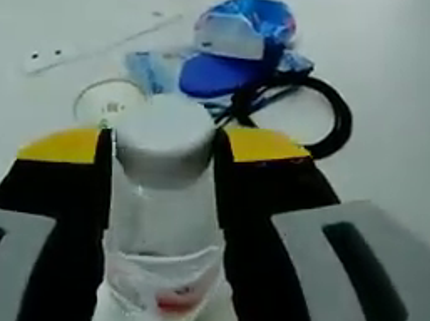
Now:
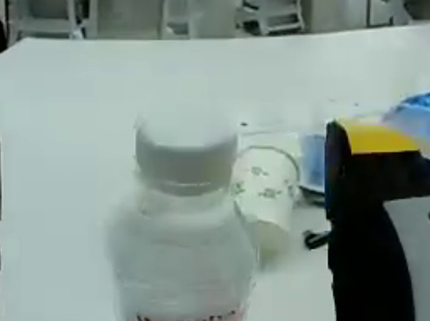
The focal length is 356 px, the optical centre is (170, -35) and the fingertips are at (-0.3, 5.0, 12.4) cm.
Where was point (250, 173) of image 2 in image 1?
[111, 108]
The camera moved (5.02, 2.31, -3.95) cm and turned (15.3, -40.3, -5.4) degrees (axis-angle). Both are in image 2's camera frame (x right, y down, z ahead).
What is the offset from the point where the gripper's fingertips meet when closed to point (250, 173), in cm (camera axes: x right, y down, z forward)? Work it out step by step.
Same point in image 1: (111, 108)
Lens distortion: too large to triangulate
Depth ≈ 24.7 cm
Right of the camera ≈ 6.5 cm
Down from the camera ≈ 16.8 cm
From the fingertips = (right, down, depth) − fingertips = (6.5, 16.8, 24.7) − (-0.3, 5.0, 12.4) = (6.8, 11.8, 12.3) cm
Would closing now pinch that exact spot? no
